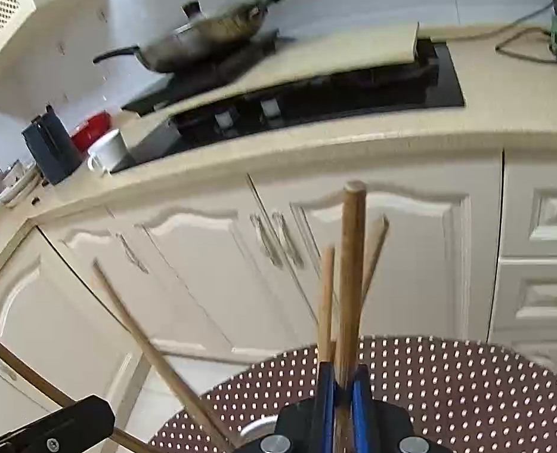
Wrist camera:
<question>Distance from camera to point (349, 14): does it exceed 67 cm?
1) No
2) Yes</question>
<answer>2</answer>
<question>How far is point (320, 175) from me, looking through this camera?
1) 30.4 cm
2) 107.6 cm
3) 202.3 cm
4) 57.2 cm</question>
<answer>4</answer>
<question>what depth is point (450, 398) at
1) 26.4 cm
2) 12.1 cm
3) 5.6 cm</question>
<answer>1</answer>
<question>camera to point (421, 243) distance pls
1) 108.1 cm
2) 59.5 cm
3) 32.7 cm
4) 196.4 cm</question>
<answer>2</answer>
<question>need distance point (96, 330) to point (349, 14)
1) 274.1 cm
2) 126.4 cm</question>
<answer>2</answer>
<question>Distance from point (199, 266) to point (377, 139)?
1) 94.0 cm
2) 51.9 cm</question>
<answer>2</answer>
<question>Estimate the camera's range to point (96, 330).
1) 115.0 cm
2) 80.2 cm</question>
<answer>1</answer>
